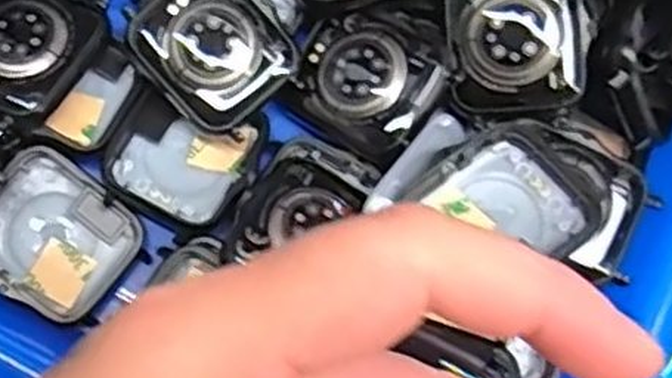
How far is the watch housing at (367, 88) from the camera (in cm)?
24.7
